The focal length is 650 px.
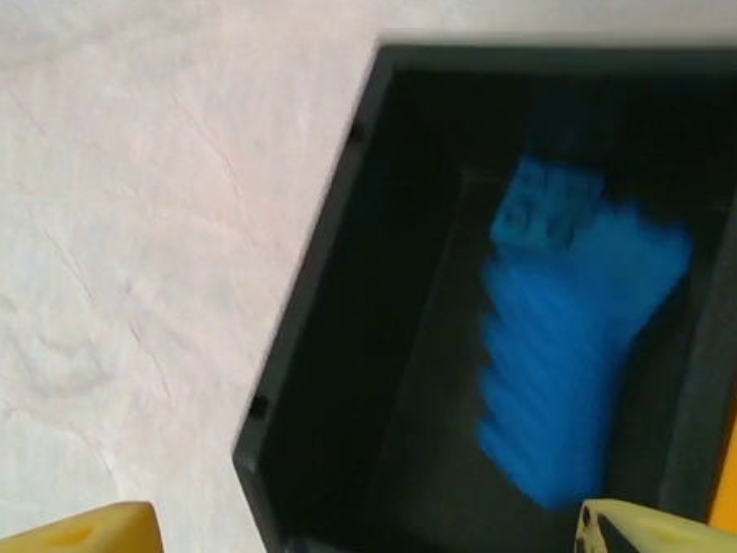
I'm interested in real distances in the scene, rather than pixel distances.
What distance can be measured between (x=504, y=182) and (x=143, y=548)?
207 mm

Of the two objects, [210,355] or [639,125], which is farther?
[210,355]

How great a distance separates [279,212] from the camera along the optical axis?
313mm

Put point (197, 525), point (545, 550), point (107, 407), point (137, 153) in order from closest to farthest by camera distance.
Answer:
point (545, 550), point (197, 525), point (107, 407), point (137, 153)

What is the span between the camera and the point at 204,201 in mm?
337

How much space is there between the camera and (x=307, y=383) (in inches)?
7.80

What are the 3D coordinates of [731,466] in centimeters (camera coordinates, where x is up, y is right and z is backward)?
(-4.0, 7.6, -13.4)

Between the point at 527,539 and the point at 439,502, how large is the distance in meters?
0.033

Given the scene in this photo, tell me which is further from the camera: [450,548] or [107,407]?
[107,407]

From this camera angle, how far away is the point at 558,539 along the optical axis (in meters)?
0.213

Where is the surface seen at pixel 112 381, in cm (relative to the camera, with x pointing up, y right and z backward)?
(-5.6, -13.6, -33.7)

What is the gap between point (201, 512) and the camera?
294 millimetres

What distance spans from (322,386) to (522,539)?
0.088 m

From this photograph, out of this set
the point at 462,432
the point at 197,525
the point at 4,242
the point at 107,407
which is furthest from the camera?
the point at 4,242

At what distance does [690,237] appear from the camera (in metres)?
0.207

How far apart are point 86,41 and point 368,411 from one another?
1.070 feet

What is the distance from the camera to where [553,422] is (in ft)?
0.616

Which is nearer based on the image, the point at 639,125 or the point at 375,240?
the point at 639,125

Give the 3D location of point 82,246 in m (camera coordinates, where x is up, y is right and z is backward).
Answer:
(0.017, -0.166, -0.372)

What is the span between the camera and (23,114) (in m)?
0.429

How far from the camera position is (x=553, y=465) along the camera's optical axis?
0.182 m

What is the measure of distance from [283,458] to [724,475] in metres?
0.118

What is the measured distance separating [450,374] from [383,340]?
1.27 inches
